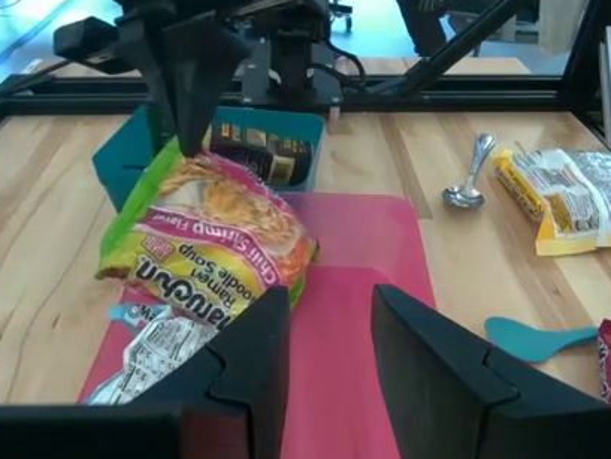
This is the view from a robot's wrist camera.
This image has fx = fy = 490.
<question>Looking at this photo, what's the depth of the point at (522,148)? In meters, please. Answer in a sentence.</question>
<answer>The point at (522,148) appears at a camera distance of 0.553 meters.</answer>
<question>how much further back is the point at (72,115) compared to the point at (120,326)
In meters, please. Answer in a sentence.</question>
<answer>Relative to the camera, the point at (72,115) is deeper than the point at (120,326) by 0.331 meters.</answer>
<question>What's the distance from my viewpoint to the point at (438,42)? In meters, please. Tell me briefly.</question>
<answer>The point at (438,42) sits 2.193 meters from the camera.</answer>
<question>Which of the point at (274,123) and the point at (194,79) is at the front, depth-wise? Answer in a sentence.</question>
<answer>In the comparison between the point at (274,123) and the point at (194,79), the closer to the camera is the point at (194,79).</answer>
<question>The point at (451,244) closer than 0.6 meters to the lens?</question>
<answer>yes</answer>
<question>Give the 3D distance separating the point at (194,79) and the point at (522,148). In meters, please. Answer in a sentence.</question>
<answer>The distance separating the point at (194,79) and the point at (522,148) is roughly 0.408 meters.</answer>
